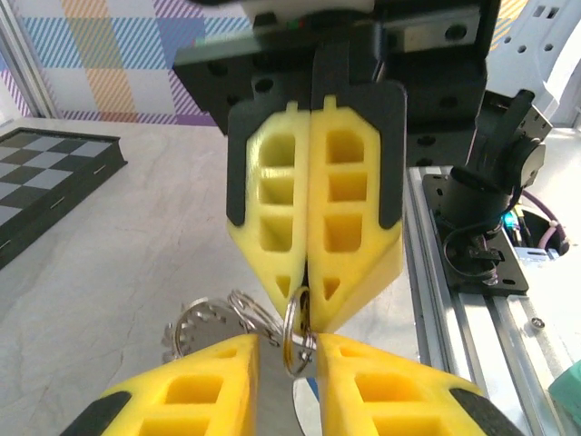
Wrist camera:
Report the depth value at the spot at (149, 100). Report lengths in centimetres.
72.2 centimeters
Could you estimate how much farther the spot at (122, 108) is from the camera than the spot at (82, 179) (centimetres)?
28.7 centimeters
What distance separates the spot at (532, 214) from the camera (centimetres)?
41.3 centimeters
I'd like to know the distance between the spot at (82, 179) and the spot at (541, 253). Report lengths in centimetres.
54.3 centimeters
